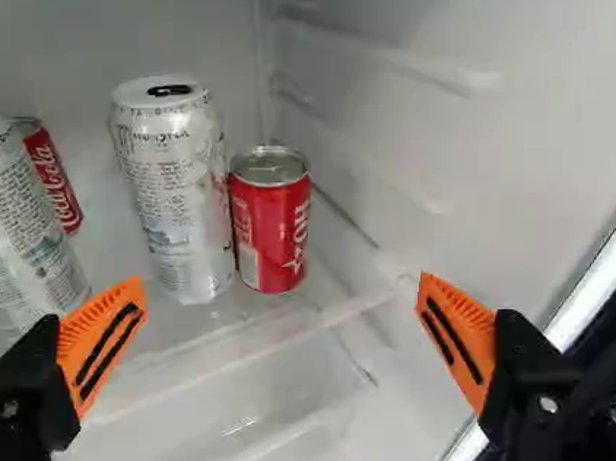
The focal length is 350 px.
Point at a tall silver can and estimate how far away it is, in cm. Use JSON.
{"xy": [165, 123], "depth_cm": 18.5}
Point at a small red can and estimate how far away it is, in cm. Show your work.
Pixel: (38, 140)
Edges: (27, 117), (75, 230)
Size in pixels = sqrt((75 - 27)^2 + (230 - 117)^2) = 123 px
Physical size: about 11.0 cm
Depth = focal length * physical size / size in pixels = 350 * 11.0 / 123 = 31.3 cm
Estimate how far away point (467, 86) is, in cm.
19.6
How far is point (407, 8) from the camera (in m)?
0.217
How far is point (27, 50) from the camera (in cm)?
31.0
